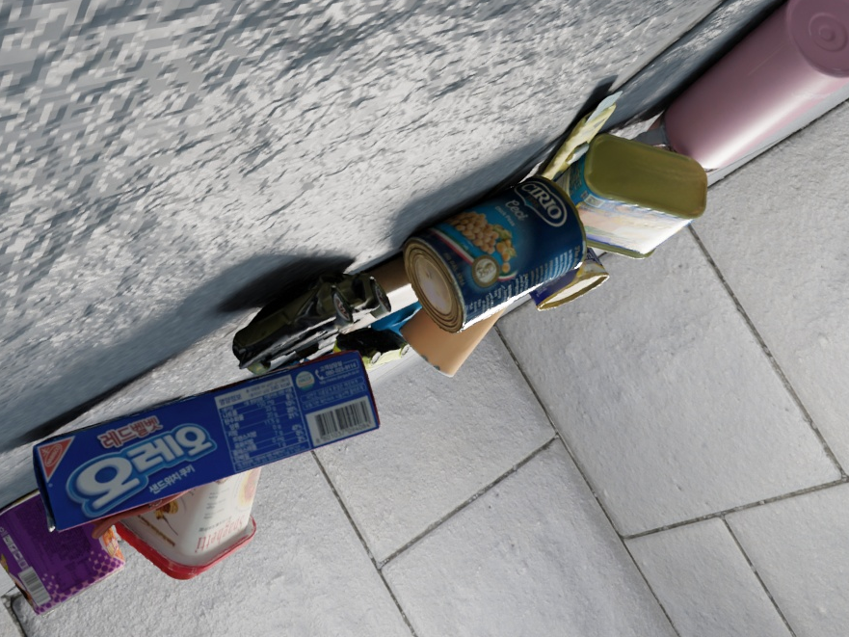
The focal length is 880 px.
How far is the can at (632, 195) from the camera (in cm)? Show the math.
Opposite edges: (556, 183), (708, 183)
Actual span ≈ 11.6 cm
Span in the image = 708 − 556 = 152 px
Distance from the camera = focal length × actual span ÷ span in the image = 880 × 11.6 ÷ 152 = 67.2 cm
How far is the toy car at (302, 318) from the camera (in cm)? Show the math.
Opposite edges: (239, 367), (379, 284)
Actual span ≈ 10.0 cm
Span in the image = √((379 − 239)² + (367 − 284)²) = 163 px
Distance from the camera = focal length × actual span ÷ span in the image = 880 × 10.0 ÷ 163 = 54.0 cm
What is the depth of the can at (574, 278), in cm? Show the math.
Opposite edges: (537, 309), (600, 261)
Actual span ≈ 8.5 cm
Span in the image = √((600 − 537)² + (309 − 261)²) = 79 px
Distance from the camera = focal length × actual span ÷ span in the image = 880 × 8.5 ÷ 79 = 94.7 cm
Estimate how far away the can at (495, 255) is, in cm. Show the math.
Opposite edges: (415, 294), (578, 213)
Actual span ≈ 12.9 cm
Span in the image = √((578 − 415)² + (294 − 213)²) = 182 px
Distance from the camera = focal length × actual span ÷ span in the image = 880 × 12.9 ÷ 182 = 62.4 cm
